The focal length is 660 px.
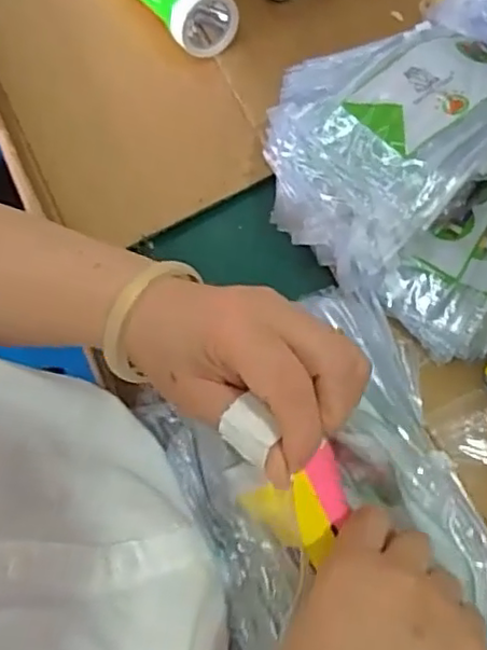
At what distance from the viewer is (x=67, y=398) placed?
40.7 cm

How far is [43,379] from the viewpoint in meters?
0.401

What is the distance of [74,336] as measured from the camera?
0.384 m

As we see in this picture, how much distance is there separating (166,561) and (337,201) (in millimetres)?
235

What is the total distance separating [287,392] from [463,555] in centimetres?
14.5

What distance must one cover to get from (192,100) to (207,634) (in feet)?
1.310

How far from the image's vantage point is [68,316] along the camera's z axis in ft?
1.221

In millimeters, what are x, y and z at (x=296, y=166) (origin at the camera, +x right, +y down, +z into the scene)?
(39, -110, 452)

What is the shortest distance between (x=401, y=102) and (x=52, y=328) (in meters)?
0.262

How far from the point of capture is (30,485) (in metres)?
0.335

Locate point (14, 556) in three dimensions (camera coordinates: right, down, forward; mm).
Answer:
(-85, 87, 278)

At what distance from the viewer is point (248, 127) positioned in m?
0.524

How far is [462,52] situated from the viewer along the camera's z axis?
0.441 meters

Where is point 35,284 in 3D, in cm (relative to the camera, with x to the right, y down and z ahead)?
(-10.6, -2.3, 37.0)

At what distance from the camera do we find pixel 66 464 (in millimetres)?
369

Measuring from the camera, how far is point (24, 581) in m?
0.277

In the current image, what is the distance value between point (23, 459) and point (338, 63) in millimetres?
339
